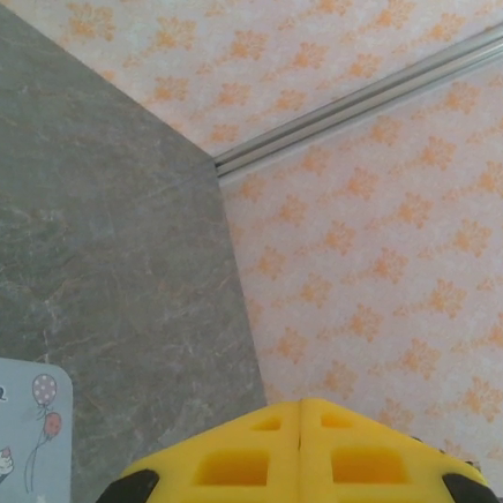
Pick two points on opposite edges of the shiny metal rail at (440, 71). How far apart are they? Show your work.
Actual span ≈ 4.2 cm
Edges: (433, 56), (445, 81)
Span in pixels = sqrt((445 - 433)^2 + (81 - 56)^2) = 28 px
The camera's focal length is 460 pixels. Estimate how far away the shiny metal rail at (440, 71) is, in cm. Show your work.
Depth = focal length * actual span / span in pixels = 460 * 4.2 / 28 = 69.0 cm
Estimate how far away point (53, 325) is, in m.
0.360
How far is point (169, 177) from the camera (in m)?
0.610
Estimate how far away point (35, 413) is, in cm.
23.9
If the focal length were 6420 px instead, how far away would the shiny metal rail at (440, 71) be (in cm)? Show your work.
Depth = focal length * actual span / span in pixels = 6420 * 4.2 / 28 = 963.0 cm
